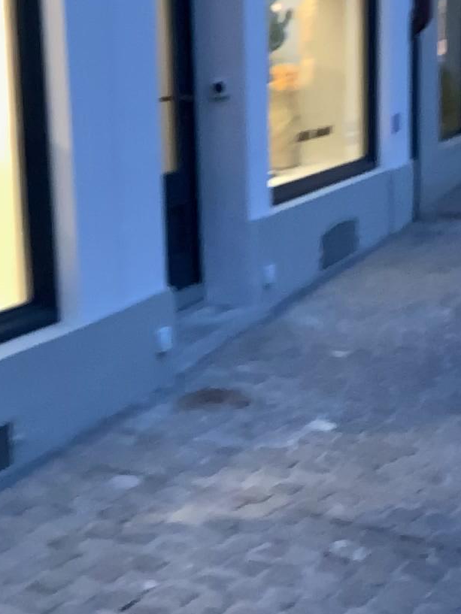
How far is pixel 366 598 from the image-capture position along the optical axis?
288 centimetres

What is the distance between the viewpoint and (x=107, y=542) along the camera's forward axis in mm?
3209

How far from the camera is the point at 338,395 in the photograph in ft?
14.5

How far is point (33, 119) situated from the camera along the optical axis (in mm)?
4026

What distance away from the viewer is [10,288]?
166 inches

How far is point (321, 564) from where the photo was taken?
121 inches

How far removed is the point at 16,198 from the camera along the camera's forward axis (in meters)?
4.09

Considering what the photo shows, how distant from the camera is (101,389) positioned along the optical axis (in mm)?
4172
